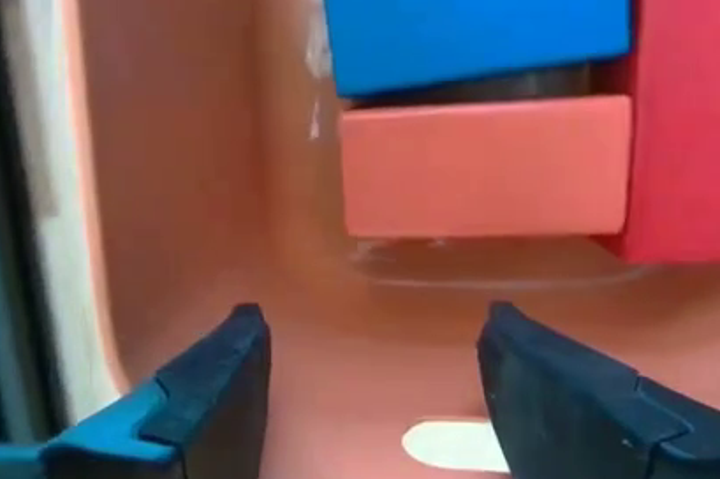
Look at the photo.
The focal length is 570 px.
**Seen by the camera, which item is not farther right, the orange block at (474,169) or the red block at (705,73)?
[A] the red block [B] the orange block**
B

**Suppose the orange block at (474,169) gets flicked horizontally so it leaves the picture as soon as possible. Does it go right or left?
[A] right [B] left**
A

